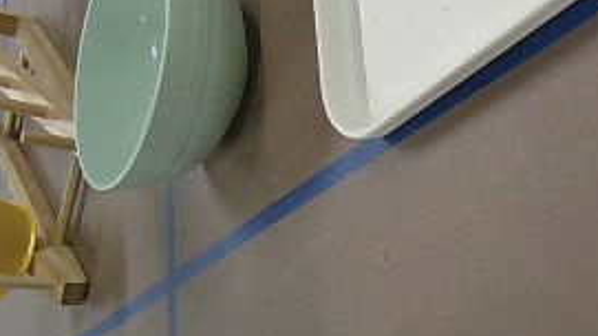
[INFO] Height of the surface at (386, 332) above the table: 0.0cm
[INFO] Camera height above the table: 21.5cm
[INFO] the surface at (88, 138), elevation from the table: 5.2cm
